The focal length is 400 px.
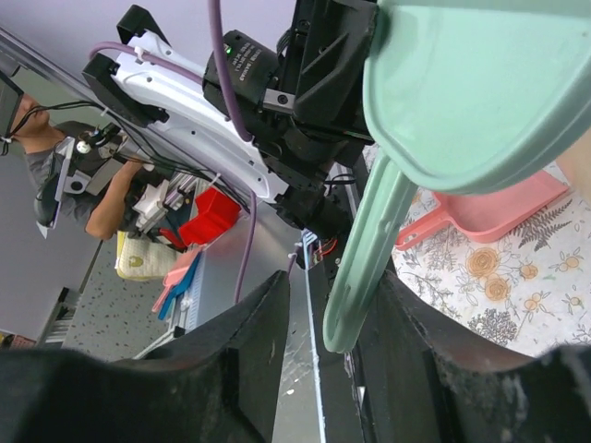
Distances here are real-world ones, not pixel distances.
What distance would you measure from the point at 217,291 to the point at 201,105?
595 mm

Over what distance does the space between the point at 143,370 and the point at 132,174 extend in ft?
5.44

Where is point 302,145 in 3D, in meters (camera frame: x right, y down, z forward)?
(0.006, -0.060, 0.319)

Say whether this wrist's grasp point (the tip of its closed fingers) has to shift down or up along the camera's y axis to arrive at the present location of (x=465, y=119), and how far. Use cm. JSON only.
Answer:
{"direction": "up", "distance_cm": 4.5}

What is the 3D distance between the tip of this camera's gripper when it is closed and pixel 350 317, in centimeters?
1.7

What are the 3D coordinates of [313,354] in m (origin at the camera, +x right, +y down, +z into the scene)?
(0.028, 0.198, 0.589)

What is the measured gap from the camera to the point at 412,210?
1.943 feet

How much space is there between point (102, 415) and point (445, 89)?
0.337 ft

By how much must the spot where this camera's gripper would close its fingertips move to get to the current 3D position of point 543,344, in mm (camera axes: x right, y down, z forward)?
(230, 101, 219)

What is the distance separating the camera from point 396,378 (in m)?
0.10

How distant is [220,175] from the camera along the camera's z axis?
975 millimetres

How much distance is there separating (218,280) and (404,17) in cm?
86.9

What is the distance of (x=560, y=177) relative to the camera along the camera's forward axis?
1.443ft

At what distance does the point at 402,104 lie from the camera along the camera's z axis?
0.13 m

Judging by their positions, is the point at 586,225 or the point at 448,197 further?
the point at 448,197

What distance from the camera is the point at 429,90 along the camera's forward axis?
0.11 metres

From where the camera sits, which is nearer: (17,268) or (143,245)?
(143,245)

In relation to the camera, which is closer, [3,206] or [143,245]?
[143,245]

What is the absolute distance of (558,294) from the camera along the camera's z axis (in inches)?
14.91

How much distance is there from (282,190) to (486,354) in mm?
540

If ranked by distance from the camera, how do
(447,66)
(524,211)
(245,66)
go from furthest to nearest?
(524,211)
(245,66)
(447,66)

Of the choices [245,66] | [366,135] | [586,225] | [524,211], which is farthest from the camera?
[524,211]

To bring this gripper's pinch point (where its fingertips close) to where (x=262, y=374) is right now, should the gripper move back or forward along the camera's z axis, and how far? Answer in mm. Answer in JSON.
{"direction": "back", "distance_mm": 54}

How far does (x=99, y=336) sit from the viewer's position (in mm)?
2252

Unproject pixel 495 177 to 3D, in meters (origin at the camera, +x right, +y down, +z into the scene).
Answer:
(0.042, -0.009, 0.079)

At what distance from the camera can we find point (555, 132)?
6.7 centimetres

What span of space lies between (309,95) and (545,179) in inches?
15.25
